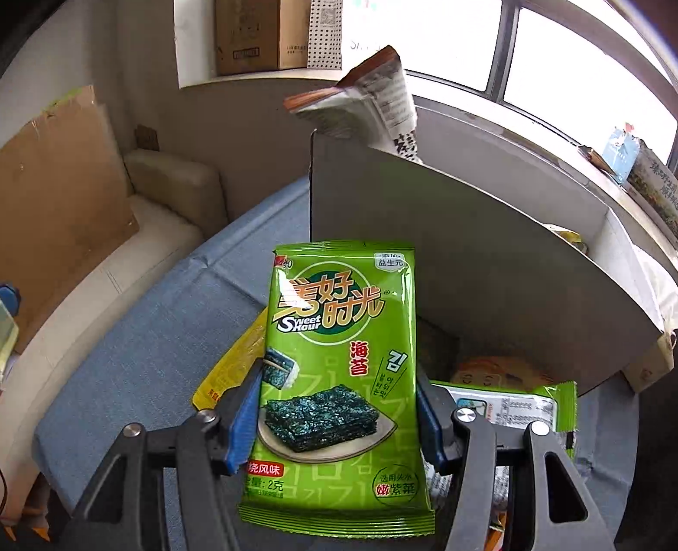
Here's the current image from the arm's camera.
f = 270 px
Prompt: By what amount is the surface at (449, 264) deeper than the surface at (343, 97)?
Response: 2.9 centimeters

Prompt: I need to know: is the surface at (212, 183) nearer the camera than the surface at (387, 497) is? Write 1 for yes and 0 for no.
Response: 0

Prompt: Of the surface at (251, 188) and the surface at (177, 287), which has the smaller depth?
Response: the surface at (177, 287)

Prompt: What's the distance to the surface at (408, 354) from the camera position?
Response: 10.2 centimeters

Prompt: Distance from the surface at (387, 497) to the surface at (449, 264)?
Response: 13.7 centimeters

